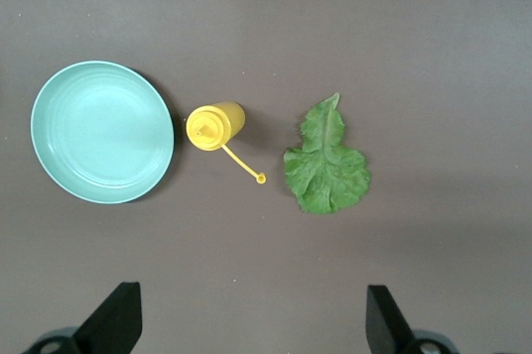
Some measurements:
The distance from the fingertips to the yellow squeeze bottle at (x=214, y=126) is two hundred fifty-two millimetres.
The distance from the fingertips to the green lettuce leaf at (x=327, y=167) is three hundred eighty-seven millimetres.
